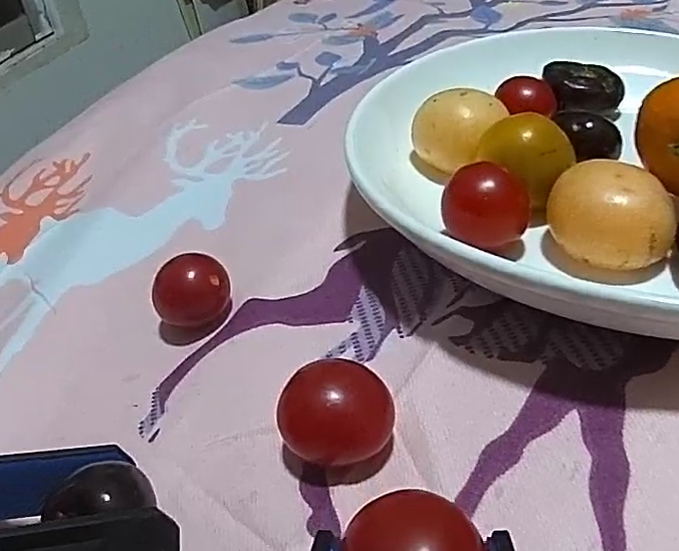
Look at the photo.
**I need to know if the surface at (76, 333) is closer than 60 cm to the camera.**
yes

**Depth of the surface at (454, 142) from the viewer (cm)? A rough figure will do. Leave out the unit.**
24

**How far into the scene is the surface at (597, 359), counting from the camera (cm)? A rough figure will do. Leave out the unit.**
18

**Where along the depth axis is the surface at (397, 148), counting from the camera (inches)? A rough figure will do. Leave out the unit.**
10

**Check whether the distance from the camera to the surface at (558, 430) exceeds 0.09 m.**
yes

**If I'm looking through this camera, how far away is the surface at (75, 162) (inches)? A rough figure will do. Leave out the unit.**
16

